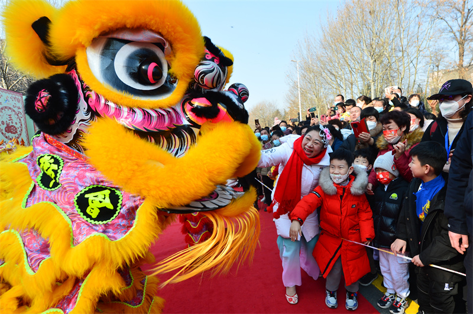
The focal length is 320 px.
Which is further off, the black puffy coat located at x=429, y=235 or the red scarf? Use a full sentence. For the black puffy coat located at x=429, y=235 versus the red scarf, the deeper object is the red scarf.
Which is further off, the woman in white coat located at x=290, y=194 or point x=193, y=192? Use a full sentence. For the woman in white coat located at x=290, y=194 versus point x=193, y=192, the deeper object is the woman in white coat located at x=290, y=194.
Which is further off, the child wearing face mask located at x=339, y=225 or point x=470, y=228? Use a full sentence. For the child wearing face mask located at x=339, y=225 versus point x=470, y=228, the deeper object is the child wearing face mask located at x=339, y=225.
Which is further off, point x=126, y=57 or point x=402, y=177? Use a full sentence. For point x=126, y=57 versus point x=402, y=177, the deeper object is point x=402, y=177.
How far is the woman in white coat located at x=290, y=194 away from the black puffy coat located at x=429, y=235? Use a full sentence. The segment joining the woman in white coat located at x=290, y=194 and the black puffy coat located at x=429, y=235 has a length of 1.04 meters.
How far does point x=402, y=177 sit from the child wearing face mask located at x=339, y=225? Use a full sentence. The distance from the child wearing face mask located at x=339, y=225 to point x=402, y=177 is 0.68 meters.
